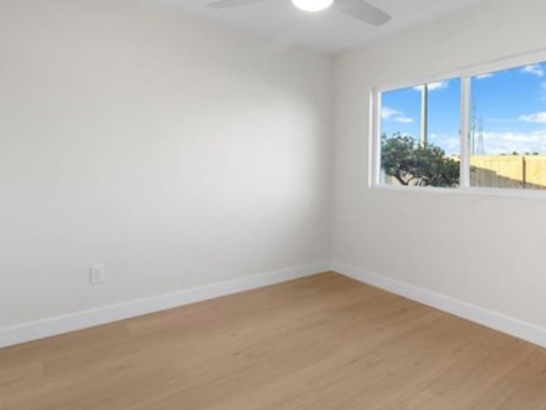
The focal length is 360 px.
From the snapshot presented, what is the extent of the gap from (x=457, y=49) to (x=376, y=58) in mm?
835

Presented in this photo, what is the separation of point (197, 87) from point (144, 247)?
55.1 inches

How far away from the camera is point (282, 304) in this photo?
10.4ft

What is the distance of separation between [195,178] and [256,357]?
1513 millimetres

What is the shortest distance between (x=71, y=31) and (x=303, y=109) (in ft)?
7.10

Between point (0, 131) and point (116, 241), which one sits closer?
point (0, 131)

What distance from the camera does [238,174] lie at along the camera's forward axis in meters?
3.34

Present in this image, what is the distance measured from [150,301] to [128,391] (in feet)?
3.28

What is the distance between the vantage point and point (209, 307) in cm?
310

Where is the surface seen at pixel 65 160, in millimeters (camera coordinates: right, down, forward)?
(-1457, -326, 2530)

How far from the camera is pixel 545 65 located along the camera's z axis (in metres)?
2.39

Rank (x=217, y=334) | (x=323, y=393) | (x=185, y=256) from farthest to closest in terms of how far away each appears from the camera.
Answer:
(x=185, y=256) > (x=217, y=334) > (x=323, y=393)

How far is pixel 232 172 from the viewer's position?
3.30 m

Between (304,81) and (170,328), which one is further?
(304,81)

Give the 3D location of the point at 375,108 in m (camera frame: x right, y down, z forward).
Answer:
(1.05, -1.01, 3.57)

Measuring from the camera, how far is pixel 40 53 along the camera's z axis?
7.73 feet

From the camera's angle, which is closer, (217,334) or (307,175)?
(217,334)

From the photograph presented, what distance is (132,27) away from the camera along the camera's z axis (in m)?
2.65

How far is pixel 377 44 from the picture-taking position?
3382 millimetres

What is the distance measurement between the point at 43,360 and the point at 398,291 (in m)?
2.77

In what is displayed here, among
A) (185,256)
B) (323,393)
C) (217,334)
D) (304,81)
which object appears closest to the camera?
(323,393)

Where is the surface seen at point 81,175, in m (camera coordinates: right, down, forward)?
(-1.38, -0.23, 2.60)

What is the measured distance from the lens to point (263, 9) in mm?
2732
